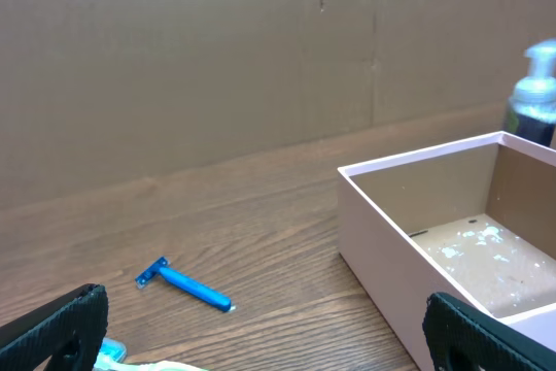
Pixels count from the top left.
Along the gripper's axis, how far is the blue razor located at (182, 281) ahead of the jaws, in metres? 0.189
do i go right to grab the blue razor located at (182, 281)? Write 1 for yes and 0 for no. 0
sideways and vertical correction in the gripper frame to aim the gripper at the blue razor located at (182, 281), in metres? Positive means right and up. -0.082, -0.162
